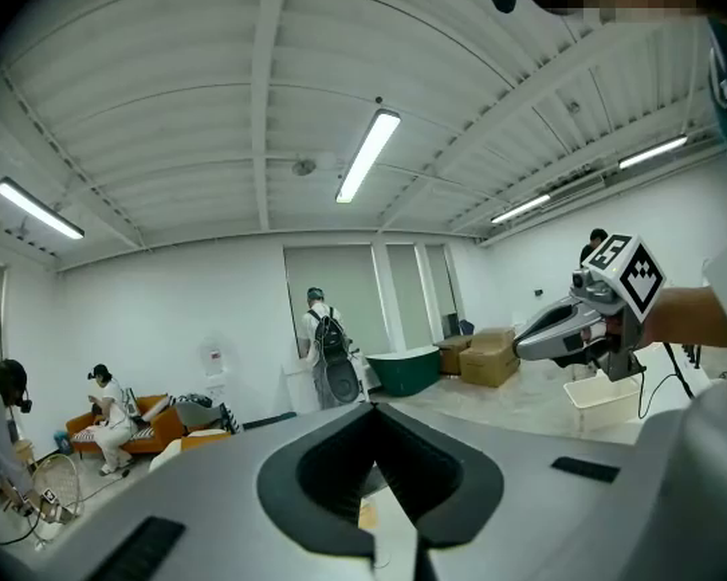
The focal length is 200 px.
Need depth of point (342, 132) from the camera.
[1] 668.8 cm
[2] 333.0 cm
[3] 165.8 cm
[3]
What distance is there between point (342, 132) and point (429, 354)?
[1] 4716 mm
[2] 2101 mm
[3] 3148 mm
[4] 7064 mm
[3]
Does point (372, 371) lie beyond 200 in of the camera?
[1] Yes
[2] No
[2]
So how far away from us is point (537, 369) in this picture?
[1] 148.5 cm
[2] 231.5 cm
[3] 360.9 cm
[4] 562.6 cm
[2]
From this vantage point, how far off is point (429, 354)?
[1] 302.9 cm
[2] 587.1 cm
[1]
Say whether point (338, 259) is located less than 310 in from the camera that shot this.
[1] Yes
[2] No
[1]
